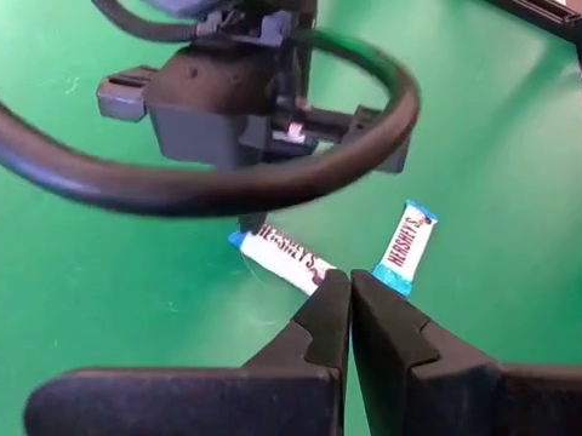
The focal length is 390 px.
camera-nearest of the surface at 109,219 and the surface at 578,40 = surface at 109,219
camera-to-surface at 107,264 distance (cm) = 27.3
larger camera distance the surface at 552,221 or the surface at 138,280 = surface at 552,221
